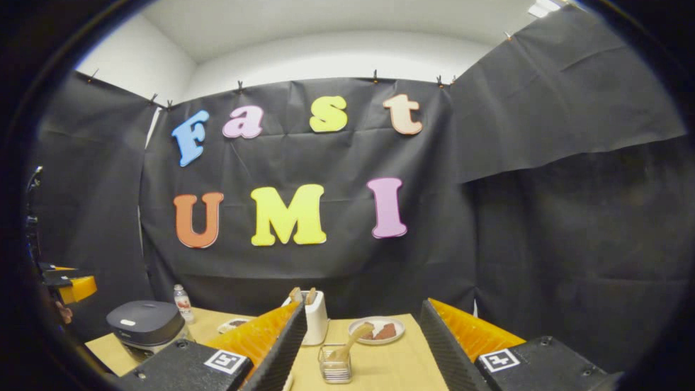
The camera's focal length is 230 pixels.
How far away from the viewer does point <252, 311> sit? Reply in plain English.
Answer:
Point <252, 311> sits 88.2 cm from the camera.
how far between point <528, 145> and point <386, 297>
Reply in plain English.
Answer:
Between point <528, 145> and point <386, 297>, the distance is 95.1 cm.
Give me the direct distance from point <317, 180> to point <252, 311>. Reply in plain English.
Answer:
As the crow flies, point <317, 180> to point <252, 311> is 78.4 cm.
